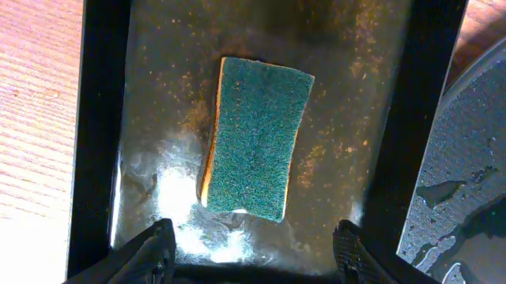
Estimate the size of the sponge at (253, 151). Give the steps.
True size ≈ 8.5 cm
Edges: (244, 211), (268, 63)
Size in the image = √((268 - 244)² + (211 - 63)²) = 150 px
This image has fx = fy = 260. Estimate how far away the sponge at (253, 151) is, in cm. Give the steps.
Distance = focal length · true size / size in the image = 260 · 8.5 / 150 = 14.7 cm
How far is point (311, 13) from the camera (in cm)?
16.2
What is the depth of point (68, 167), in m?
0.166
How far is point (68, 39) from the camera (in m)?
0.154
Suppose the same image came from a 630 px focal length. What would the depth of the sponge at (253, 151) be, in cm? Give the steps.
Distance = focal length · true size / size in the image = 630 · 8.5 / 150 = 35.7 cm
